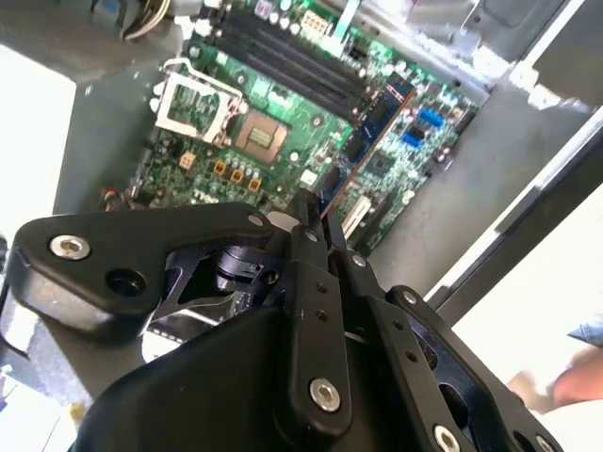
Where along the depth axis is the point at (131, 293), counting from the camera, in centimeters?
7.2
Where along the depth axis is the point at (425, 313), counting from the camera, in centimeters?
11.1
Where along the depth axis is the point at (39, 332), counting from the camera, in centimeters?
6.7
Where along the depth axis is the point at (28, 257), counting from the camera, in centimeters?
6.5
Where along the depth axis is the point at (599, 168), counting from the camera, in centimeters?
20.4
Where along the depth axis is the point at (414, 50), counting from the camera, in centimeters?
41.4
